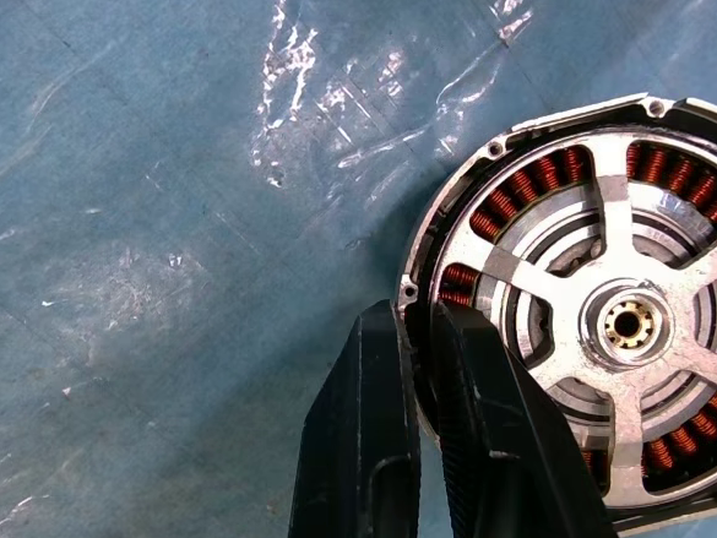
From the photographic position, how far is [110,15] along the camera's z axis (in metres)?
0.100

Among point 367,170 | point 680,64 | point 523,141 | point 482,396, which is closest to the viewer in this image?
point 482,396

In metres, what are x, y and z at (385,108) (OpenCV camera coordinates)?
(0.007, -0.039, 0.118)

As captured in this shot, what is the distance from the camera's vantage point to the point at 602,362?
9.2 centimetres

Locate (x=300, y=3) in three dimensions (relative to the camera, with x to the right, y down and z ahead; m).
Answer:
(-0.013, -0.061, 0.111)

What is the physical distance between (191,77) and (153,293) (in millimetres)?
48

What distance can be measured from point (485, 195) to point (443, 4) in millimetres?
58

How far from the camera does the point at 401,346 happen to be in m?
0.077

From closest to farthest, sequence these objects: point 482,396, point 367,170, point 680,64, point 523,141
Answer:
point 482,396, point 523,141, point 367,170, point 680,64

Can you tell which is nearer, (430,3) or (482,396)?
(482,396)

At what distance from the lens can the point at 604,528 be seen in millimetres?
53

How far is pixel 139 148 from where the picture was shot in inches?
4.10

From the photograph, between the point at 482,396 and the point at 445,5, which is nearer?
the point at 482,396

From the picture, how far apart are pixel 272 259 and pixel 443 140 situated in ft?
0.171

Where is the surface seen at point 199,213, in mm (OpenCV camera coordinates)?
(-36, -12, 109)

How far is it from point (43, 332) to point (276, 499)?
68 mm

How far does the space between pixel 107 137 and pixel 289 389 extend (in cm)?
7.0

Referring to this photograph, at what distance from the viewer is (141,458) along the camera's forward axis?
0.111m

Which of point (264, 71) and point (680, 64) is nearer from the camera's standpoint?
point (264, 71)

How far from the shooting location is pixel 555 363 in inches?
3.64

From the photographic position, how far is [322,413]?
69 millimetres

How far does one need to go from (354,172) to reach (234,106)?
0.031 meters

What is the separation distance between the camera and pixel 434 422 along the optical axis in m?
0.100
